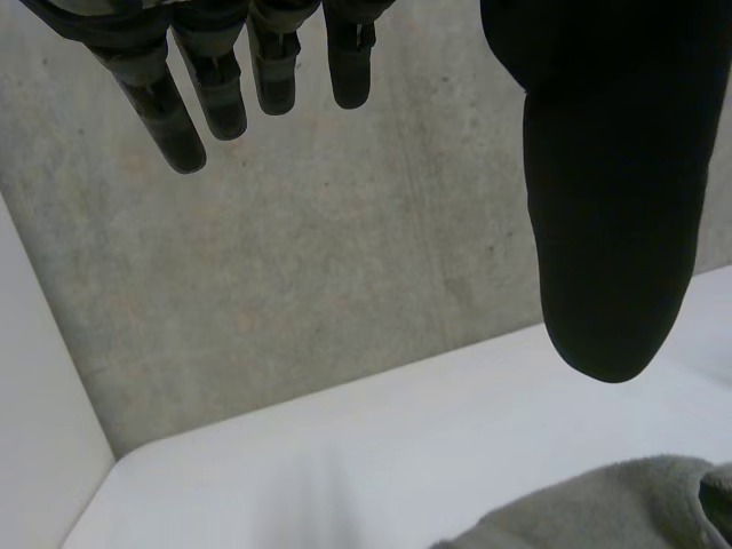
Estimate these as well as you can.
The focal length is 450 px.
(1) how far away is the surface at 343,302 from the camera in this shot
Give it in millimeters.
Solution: 715 mm.
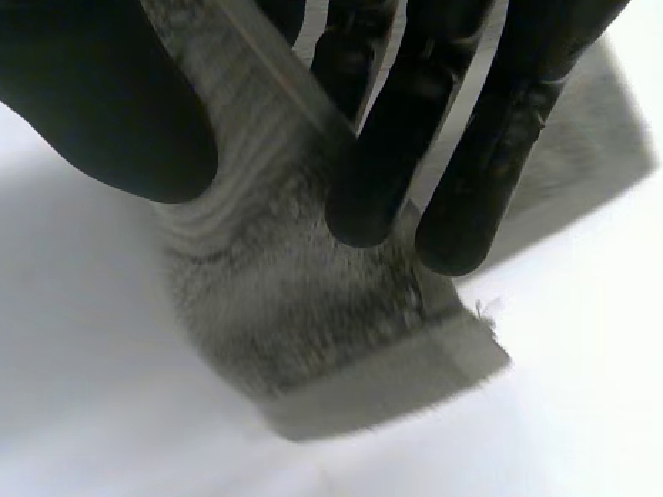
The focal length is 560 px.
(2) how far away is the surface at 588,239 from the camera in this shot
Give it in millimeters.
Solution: 369 mm.
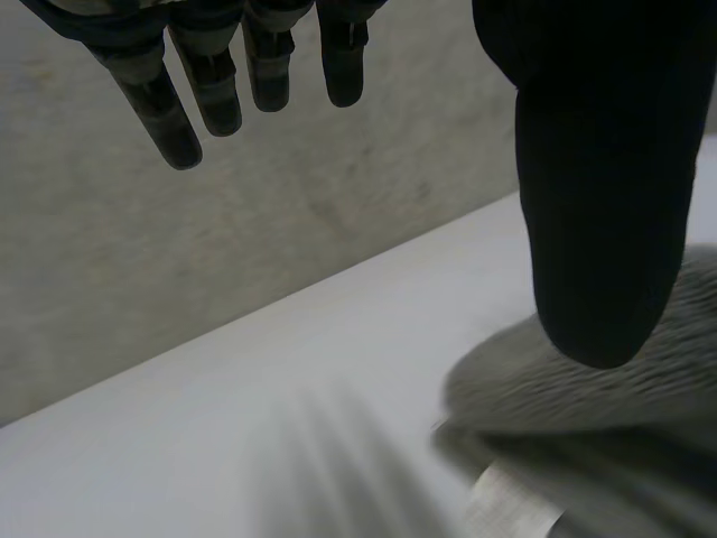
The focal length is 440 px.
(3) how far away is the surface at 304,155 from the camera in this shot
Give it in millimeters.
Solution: 687 mm.
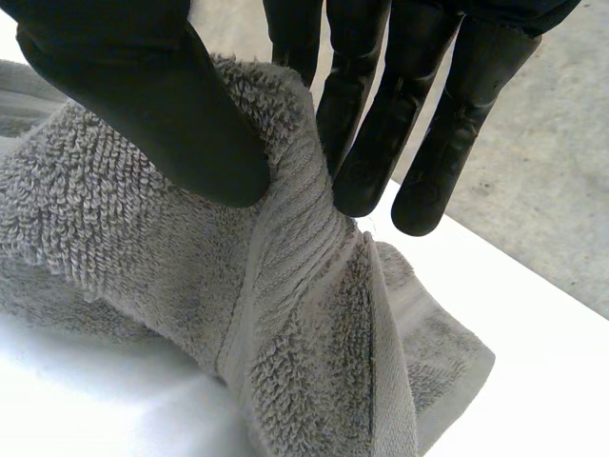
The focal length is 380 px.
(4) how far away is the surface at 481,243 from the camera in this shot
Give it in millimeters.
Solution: 593 mm.
